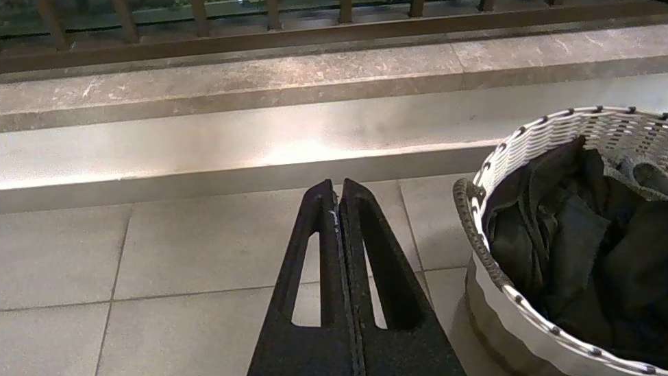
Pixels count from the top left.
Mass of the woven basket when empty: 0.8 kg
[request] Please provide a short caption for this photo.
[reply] Gripper above a floor beside a filled basket
[request] Out of the floor tiles at pixel (200, 249) and the spot at (560, 171), which one is the farther away?
[reply] That would be the floor tiles at pixel (200, 249).
[request] So how far away from us is the spot at (464, 156) in this picture in centimetres? Round it.
[reply] 96 centimetres from the camera.
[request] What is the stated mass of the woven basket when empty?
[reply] The stated mass of the empty woven basket is 0.8 kg.
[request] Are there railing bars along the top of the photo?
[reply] Yes, there are railing bars along the top of the photo.
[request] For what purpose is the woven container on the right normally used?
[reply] It is normally used for holding and carrying items such as laundry.
